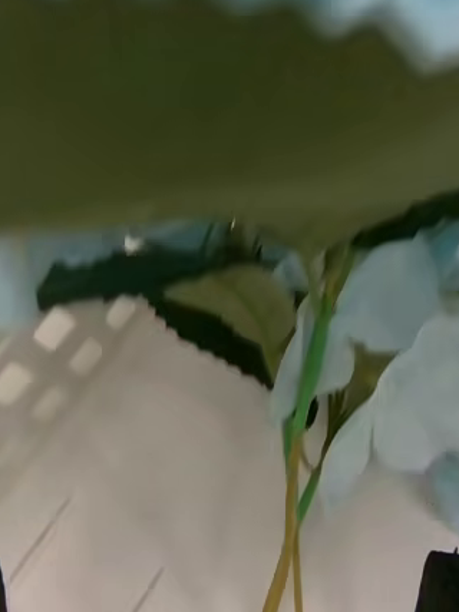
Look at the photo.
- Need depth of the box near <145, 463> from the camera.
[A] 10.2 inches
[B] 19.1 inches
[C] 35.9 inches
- [A]
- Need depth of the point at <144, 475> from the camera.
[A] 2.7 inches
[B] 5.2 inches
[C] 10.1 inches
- [C]
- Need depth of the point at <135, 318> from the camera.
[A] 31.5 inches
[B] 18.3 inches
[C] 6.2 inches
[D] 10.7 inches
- [D]
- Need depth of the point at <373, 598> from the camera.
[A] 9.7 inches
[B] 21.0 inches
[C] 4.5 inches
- [A]
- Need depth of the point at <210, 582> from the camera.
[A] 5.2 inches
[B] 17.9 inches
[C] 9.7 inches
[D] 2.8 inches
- [C]
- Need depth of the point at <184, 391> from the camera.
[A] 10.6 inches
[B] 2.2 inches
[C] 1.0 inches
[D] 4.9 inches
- [A]
